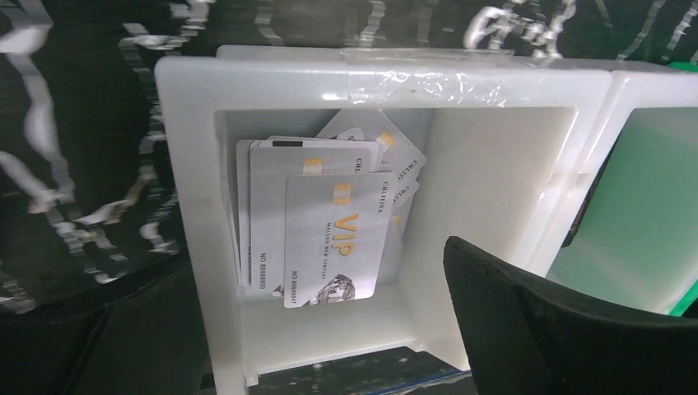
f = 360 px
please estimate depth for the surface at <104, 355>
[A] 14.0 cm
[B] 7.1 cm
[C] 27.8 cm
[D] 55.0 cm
[B] 7.1 cm
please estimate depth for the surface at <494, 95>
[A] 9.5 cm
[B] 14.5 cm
[A] 9.5 cm
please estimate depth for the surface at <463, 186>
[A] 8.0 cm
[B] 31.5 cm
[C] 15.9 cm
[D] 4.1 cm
[C] 15.9 cm
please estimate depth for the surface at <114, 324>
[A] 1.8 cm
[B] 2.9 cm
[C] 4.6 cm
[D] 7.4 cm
[D] 7.4 cm
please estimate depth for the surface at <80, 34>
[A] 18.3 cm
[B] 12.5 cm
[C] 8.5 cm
[B] 12.5 cm
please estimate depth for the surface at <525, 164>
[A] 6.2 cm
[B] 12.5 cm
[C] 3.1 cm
[B] 12.5 cm
